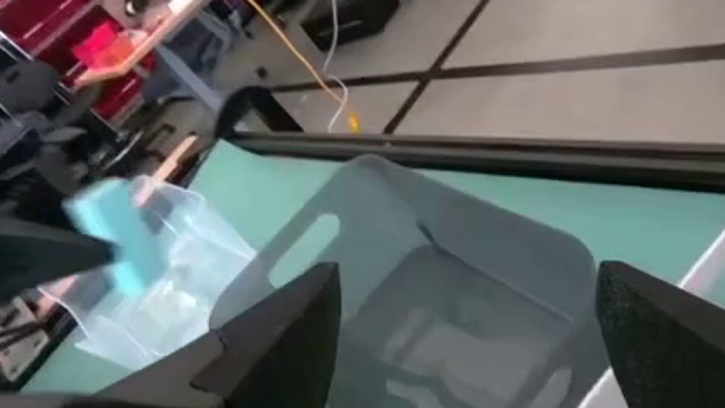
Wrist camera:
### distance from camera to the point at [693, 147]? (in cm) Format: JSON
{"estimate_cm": 26.6}

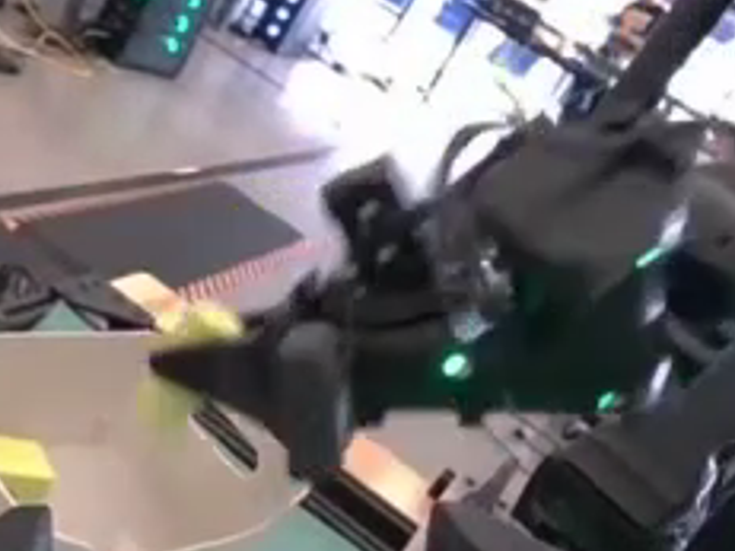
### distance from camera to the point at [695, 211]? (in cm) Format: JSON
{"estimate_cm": 45.6}

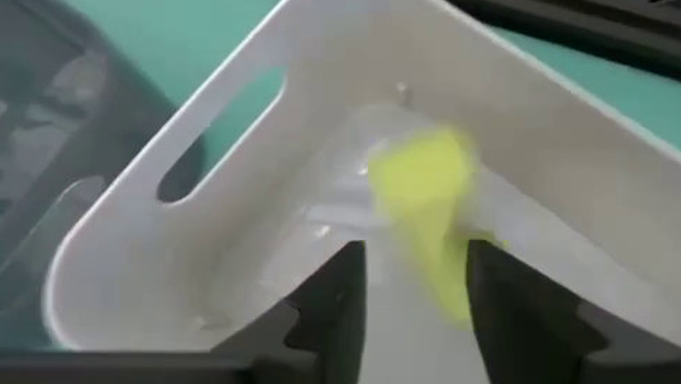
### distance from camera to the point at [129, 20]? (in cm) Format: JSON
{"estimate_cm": 24.0}

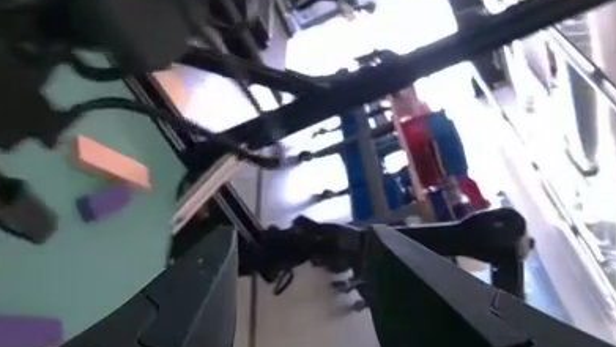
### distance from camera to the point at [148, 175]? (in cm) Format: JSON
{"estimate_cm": 60.9}

